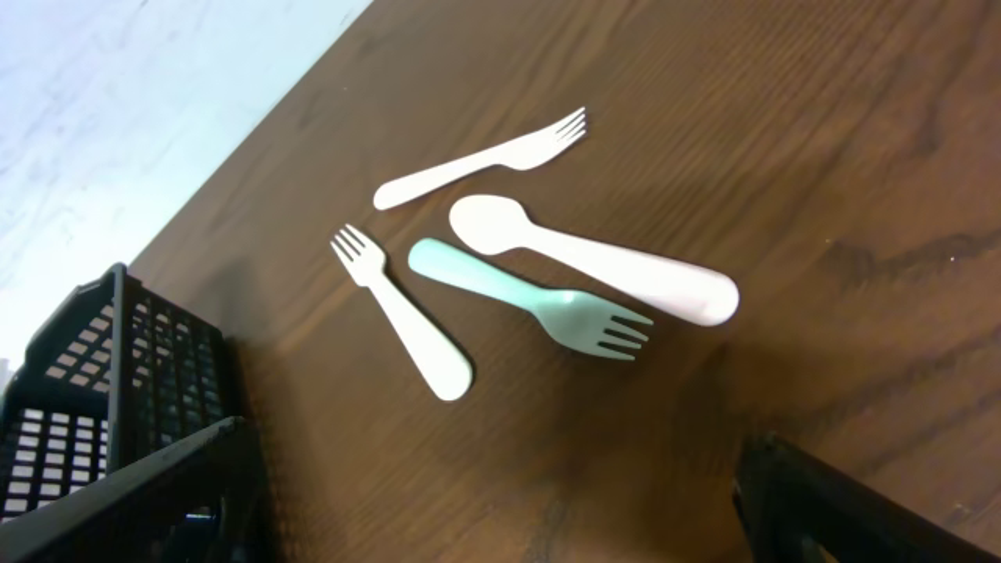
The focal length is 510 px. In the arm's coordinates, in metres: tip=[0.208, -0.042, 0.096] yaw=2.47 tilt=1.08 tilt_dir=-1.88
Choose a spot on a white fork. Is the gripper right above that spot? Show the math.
White fork: at (407, 321)
Spot straight below the gripper: (674, 518)
Error right in the picture ≈ -0.131 m
Error up in the picture ≈ 0.108 m
Picture right, in the arm's axes = (cos(yaw), sin(yaw)) = (cos(2.47), sin(2.47)) = (-0.783, 0.622)
Picture up, in the arm's axes = (-sin(yaw), cos(yaw)) = (-0.622, -0.783)
Move = error right * picture right + error up * picture up = -0.131 * (-0.783, 0.622) + 0.108 * (-0.622, -0.783) = (0.035, -0.166) m
Target = tip + move = (0.208, -0.042) + (0.035, -0.166) = (0.243, -0.208) m
Distance to move = sqrt(0.035^2 + (-0.166)^2) = 0.170 m
Lined up (within 0.02 m)? 0.170 >= 0.02, so no
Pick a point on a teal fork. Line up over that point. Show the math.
Teal fork: at (532, 297)
Spot straight below the gripper: (674, 518)
Error right in the picture ≈ -0.050 m
Error up in the picture ≈ 0.100 m
Picture right, in the arm's axes = (cos(yaw), sin(yaw)) = (cos(2.47), sin(2.47)) = (-0.783, 0.622)
Picture up, in the arm's axes = (-sin(yaw), cos(yaw)) = (-0.622, -0.783)
Move = error right * picture right + error up * picture up = -0.050 * (-0.783, 0.622) + 0.100 * (-0.622, -0.783) = (-0.023, -0.109) m
Target = tip + move = (0.208, -0.042) + (-0.023, -0.109) = (0.185, -0.151) m
Distance to move = sqrt((-0.023)^2 + (-0.109)^2) = 0.111 m
Lined up to begin with (within 0.02 m)? 0.111 >= 0.02, so no
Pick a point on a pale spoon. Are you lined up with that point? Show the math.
Pale spoon: at (602, 258)
Spot straight below the gripper: (674, 518)
Error right in the picture ≈ -0.014 m
Error up in the picture ≈ 0.110 m
Picture right, in the arm's axes = (cos(yaw), sin(yaw)) = (cos(2.47), sin(2.47)) = (-0.783, 0.622)
Picture up, in the arm's axes = (-sin(yaw), cos(yaw)) = (-0.622, -0.783)
Move = error right * picture right + error up * picture up = -0.014 * (-0.783, 0.622) + 0.110 * (-0.622, -0.783) = (-0.057, -0.095) m
Target = tip + move = (0.208, -0.042) + (-0.057, -0.095) = (0.151, -0.137) m
Distance to move = sqrt((-0.057)^2 + (-0.095)^2) = 0.111 m
Lined up (within 0.02 m)? 0.111 >= 0.02, so no
